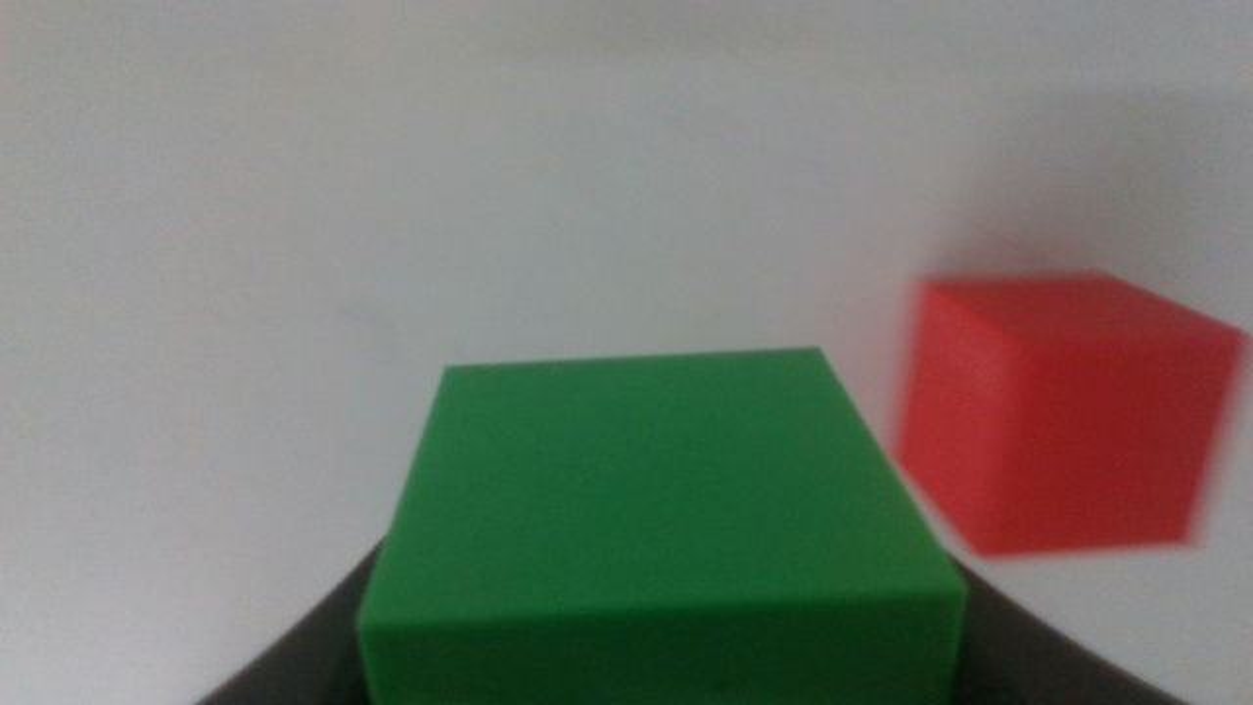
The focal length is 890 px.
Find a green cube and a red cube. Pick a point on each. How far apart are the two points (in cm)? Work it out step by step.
Green cube: at (658, 547), depth: about 8.4 cm
Red cube: at (1067, 390), depth: about 16.7 cm
Offset in the image plane: about 8.1 cm
Depth offset = 16.7 - 8.4 = 8.3 cm
Total distance = sqrt(offset in the image plane^2 + depth offset^2) = sqrt(8.1^2 + 8.3^2) = 11.6 cm
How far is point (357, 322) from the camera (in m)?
0.20
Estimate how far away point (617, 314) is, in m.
0.21
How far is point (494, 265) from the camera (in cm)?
20.4
